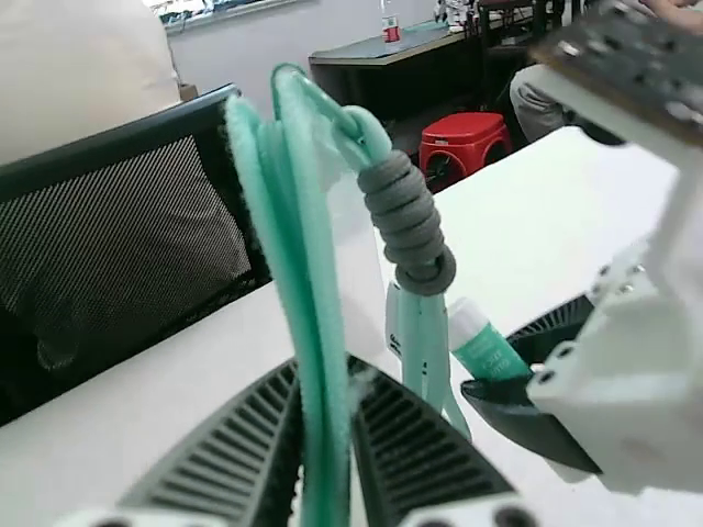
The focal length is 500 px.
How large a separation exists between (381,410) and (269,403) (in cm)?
2.5

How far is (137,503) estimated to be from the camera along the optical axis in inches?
3.28

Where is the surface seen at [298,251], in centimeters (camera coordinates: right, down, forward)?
(-0.9, -0.1, 10.4)

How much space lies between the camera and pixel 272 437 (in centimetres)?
10.3

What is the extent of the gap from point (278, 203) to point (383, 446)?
0.052 meters

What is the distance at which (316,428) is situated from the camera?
0.336ft

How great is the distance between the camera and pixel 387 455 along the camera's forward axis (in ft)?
0.308

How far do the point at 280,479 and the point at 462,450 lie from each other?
0.036 meters

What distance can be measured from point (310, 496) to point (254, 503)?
0.066ft

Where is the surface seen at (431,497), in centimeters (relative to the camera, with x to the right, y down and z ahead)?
(1.6, 4.2, 8.7)

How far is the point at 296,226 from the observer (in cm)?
10.4

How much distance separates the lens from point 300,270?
105 mm

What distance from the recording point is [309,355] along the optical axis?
10.3 cm

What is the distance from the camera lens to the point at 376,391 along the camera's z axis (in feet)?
0.349

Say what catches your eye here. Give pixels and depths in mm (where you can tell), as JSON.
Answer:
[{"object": "translucent mint-green zip pouch", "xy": [309, 276], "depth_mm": 103}, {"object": "grey wound-cord toggle", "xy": [406, 226]}]
